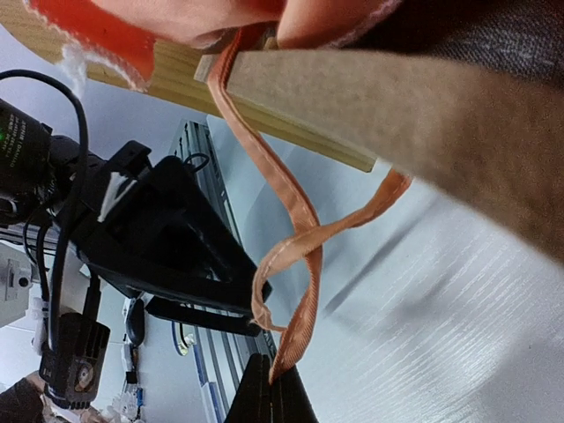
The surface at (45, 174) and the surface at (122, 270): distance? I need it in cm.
11.1 cm

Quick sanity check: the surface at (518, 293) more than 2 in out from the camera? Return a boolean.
True

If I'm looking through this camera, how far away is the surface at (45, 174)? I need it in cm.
16.0 cm

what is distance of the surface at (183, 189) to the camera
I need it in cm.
13.6 cm

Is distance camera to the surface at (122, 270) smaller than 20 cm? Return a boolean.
True

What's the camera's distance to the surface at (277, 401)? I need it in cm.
6.6 cm

